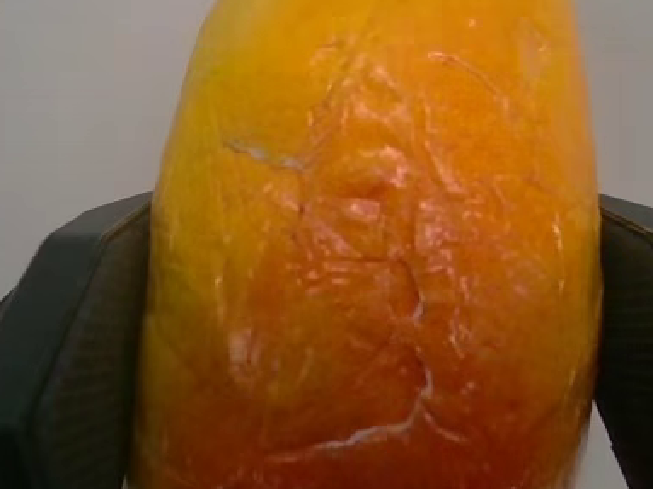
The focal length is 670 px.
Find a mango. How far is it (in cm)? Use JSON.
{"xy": [375, 239], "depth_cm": 6.4}
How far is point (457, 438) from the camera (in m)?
0.061
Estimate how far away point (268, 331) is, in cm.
6.4
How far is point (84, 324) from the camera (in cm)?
6.2
